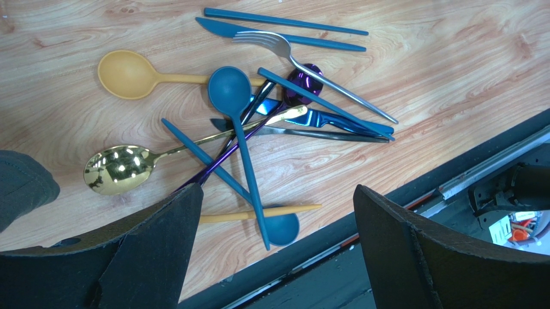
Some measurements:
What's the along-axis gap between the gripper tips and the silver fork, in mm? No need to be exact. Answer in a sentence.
The silver fork is 185 millimetres ahead.
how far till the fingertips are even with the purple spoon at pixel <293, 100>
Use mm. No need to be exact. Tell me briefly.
Still 153 millimetres.
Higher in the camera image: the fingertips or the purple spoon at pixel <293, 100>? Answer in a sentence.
The purple spoon at pixel <293, 100> is higher in the camera image.
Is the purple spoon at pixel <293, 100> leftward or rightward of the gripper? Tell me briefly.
Should be right.
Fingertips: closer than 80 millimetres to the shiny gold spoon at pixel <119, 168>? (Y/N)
N
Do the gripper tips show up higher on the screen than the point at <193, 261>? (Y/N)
Y.
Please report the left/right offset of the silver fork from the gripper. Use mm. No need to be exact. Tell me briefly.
Maybe 13 millimetres to the left.
